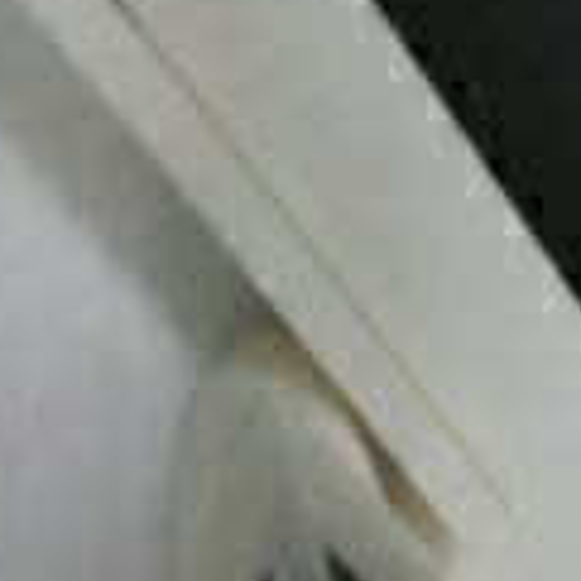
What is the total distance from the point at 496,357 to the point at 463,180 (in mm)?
17

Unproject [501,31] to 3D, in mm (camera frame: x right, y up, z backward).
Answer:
(39, 27, -137)

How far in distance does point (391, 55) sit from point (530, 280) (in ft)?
0.099

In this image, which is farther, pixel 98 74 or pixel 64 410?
pixel 64 410

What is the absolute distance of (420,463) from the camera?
4.60 inches

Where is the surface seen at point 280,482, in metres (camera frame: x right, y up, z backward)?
(-0.001, -0.013, -0.091)

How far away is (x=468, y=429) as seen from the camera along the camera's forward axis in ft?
0.386

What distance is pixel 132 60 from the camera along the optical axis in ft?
0.334

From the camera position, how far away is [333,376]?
0.369 feet

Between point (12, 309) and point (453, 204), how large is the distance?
7.3 centimetres

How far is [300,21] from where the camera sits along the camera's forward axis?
0.104 metres

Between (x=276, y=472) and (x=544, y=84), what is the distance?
76mm

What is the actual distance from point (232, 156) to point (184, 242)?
0.028 metres

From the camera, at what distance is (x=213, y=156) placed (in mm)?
105

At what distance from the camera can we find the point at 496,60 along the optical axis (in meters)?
0.138

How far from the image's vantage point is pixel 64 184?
12.7 centimetres

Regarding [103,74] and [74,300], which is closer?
[103,74]

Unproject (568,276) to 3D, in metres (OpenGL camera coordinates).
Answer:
(0.054, 0.002, -0.146)

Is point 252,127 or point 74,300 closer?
point 252,127

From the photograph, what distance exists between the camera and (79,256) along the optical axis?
129 mm
